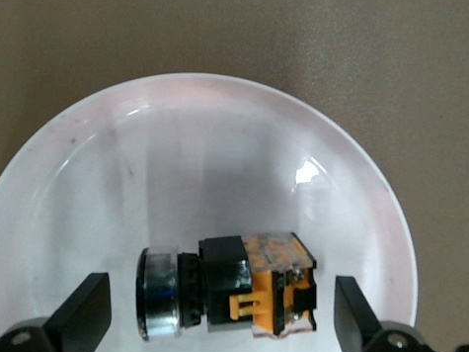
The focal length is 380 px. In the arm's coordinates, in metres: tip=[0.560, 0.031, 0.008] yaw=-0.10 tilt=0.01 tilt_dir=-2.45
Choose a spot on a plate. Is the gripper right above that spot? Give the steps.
Plate: pixel (175, 159)
Where the gripper would land: (226, 285)
Error right in the picture ≈ -0.021 m
Error up in the picture ≈ 0.053 m
Picture right, in the arm's axes = (cos(yaw), sin(yaw)) = (cos(-0.10), sin(-0.10)) = (0.995, -0.100)
Picture up, in the arm's axes = (-sin(yaw), cos(yaw)) = (0.100, 0.995)
Move = error right × picture right + error up × picture up = -0.021 × (0.995, -0.100) + 0.053 × (0.100, 0.995) = (-0.016, 0.055) m
Goal = tip + move = (0.560, 0.031) + (-0.016, 0.055) = (0.544, 0.086) m
Distance to move = √((-0.016)² + 0.055²) = 0.057 m
Lined up (within 0.02 m)? 0.057 ≥ 0.02, so no
